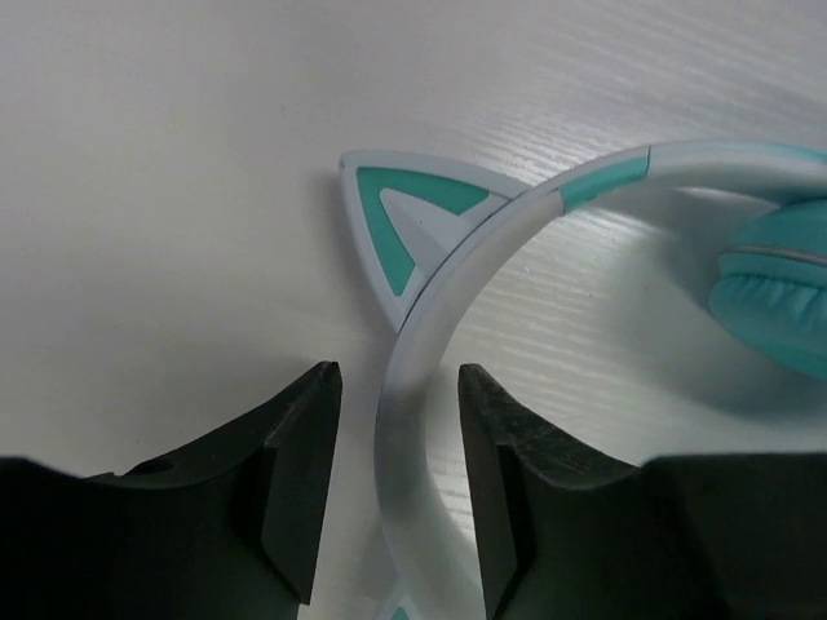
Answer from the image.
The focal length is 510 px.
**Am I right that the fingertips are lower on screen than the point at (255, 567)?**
no

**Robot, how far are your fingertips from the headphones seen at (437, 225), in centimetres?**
about 4.4 centimetres

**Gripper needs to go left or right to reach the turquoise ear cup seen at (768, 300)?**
right

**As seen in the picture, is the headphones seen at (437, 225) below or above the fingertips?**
above

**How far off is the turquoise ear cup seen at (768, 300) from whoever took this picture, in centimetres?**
about 12.9 centimetres

